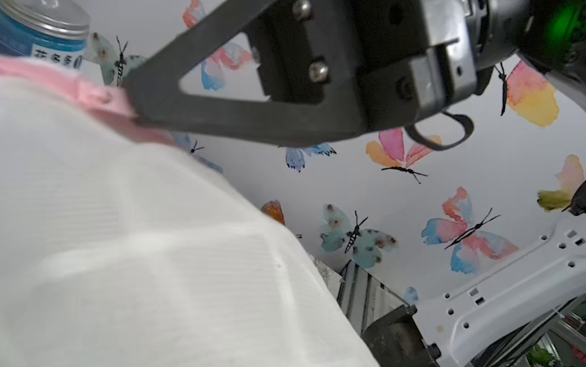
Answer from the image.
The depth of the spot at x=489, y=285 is 39 centimeters.
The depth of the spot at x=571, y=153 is 60 centimeters.
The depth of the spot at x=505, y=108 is 60 centimeters.
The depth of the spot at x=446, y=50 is 12 centimeters.
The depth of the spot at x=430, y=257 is 71 centimeters.
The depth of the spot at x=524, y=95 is 59 centimeters.
